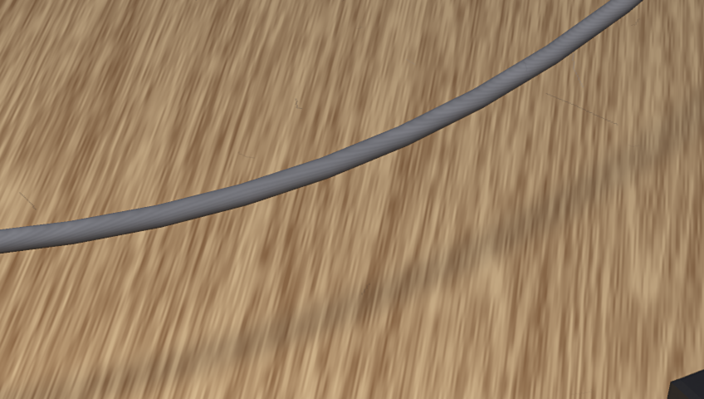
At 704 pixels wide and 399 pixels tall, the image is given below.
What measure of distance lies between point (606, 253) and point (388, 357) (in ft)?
0.365

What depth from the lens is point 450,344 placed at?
0.785 meters

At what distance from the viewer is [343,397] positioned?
0.756 meters

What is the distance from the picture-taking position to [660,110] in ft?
3.036

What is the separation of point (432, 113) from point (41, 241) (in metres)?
0.111

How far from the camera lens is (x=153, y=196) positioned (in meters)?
0.846

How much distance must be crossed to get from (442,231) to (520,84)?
28.1 centimetres

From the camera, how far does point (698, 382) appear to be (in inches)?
29.69

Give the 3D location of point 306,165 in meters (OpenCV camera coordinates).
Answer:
(-0.011, -0.009, 0.541)

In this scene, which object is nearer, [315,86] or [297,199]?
[297,199]

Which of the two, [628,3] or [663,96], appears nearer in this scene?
[628,3]

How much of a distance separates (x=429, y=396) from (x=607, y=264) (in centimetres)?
11.0

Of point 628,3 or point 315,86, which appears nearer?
point 628,3

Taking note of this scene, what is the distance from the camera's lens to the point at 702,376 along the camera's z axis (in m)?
0.757

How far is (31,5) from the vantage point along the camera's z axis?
0.958m

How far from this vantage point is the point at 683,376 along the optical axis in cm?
75.7

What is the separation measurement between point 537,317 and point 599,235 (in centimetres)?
6.1

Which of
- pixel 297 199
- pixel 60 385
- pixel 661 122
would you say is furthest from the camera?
pixel 661 122

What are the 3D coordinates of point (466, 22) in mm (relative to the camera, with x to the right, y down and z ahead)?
(51, -79, 974)

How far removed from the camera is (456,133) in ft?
2.950

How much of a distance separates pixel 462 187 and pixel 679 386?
150 mm

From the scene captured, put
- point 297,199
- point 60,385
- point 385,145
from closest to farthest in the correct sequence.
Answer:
point 385,145 < point 60,385 < point 297,199

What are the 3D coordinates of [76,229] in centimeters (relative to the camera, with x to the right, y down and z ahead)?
(-6.4, 0.7, 50.8)
